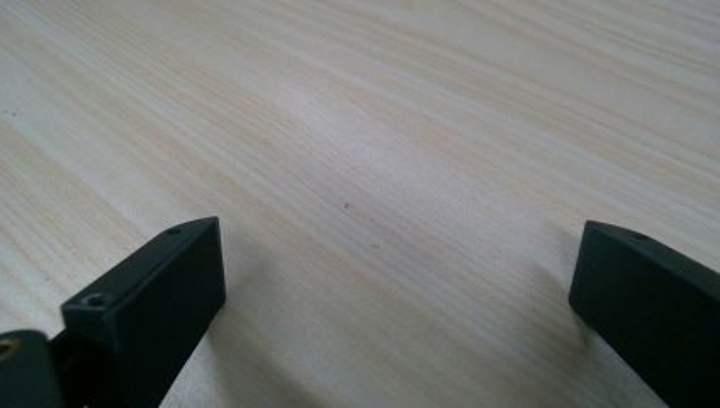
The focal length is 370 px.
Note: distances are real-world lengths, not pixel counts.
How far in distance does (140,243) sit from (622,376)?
13.6cm

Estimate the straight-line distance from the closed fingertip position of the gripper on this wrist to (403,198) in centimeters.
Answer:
1.0

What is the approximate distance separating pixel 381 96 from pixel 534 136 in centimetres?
5.4

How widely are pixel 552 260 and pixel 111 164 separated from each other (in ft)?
0.462

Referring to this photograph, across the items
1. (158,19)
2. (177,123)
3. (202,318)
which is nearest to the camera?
(202,318)

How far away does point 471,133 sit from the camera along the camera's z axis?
0.411 ft

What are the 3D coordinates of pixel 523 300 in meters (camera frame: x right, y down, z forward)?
(0.045, 0.027, 0.101)

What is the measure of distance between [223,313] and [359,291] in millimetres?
37

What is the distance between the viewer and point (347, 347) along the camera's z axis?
9.6 centimetres

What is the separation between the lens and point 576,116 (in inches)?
5.05

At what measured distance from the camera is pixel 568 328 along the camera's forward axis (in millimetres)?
98

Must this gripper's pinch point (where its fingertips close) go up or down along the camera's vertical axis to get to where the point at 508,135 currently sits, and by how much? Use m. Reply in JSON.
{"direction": "up", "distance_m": 0.030}

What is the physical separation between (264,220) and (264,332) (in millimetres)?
32

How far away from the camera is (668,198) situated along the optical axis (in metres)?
0.115

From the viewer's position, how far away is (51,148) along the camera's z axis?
12.2 centimetres

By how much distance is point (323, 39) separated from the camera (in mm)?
145

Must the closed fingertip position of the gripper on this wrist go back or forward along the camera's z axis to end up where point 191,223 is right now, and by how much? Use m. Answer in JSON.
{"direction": "back", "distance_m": 0.033}

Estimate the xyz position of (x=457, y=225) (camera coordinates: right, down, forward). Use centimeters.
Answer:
(2.9, 0.6, 11.1)

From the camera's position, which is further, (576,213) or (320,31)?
(320,31)

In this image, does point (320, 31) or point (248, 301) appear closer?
point (248, 301)

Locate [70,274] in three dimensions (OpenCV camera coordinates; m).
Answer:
(-0.082, 0.020, 0.104)

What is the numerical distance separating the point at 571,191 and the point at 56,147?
0.169 metres

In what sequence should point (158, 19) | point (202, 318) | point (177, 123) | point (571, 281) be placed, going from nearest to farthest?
1. point (202, 318)
2. point (571, 281)
3. point (177, 123)
4. point (158, 19)

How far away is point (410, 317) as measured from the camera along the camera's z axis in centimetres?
9.9

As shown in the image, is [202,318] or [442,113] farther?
[442,113]

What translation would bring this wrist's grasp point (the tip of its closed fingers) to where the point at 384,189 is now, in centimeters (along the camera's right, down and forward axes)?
(-0.1, -1.1, 0.3)

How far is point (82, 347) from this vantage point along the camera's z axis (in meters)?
0.053
